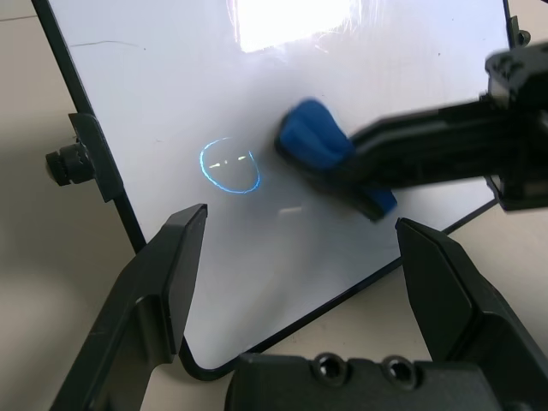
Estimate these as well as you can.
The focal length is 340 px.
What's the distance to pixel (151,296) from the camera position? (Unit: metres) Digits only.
0.078
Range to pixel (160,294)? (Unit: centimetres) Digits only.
7.8
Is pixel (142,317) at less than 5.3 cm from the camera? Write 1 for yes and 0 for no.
0
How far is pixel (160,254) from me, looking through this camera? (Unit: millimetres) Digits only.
90
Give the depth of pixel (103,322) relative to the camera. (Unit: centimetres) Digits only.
7.0
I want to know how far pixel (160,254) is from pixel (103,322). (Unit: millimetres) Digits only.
23
